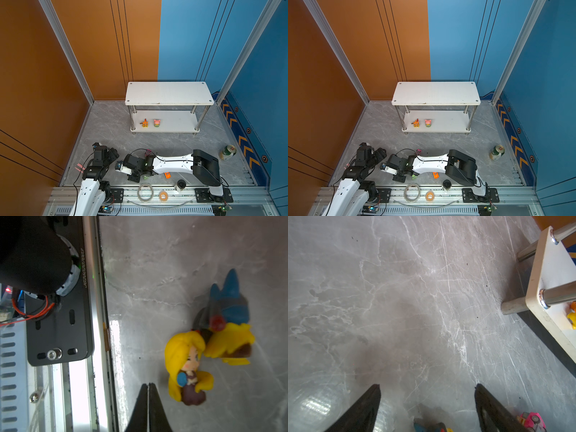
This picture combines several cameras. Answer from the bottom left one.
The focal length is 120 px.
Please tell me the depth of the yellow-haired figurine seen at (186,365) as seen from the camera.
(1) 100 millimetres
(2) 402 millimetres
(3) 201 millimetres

(1) 100 millimetres

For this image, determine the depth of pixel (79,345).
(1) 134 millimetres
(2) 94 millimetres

(1) 134 millimetres

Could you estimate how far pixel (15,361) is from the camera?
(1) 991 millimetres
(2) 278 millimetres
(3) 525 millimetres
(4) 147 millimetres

(4) 147 millimetres

